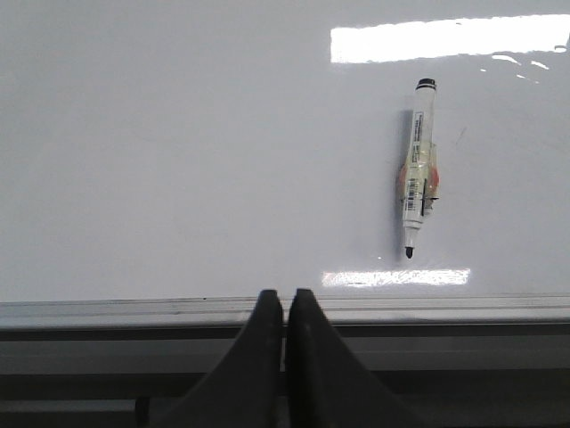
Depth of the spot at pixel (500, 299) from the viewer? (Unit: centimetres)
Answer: 32.4 cm
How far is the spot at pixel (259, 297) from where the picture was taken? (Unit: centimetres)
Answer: 10.6 cm
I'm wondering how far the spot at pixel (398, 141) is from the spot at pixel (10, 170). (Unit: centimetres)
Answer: 31.5 cm
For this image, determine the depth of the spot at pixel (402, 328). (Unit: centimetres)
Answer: 31.9 cm
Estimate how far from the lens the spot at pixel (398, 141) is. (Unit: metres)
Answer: 0.357 m
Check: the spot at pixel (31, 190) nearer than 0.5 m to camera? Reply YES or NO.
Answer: YES
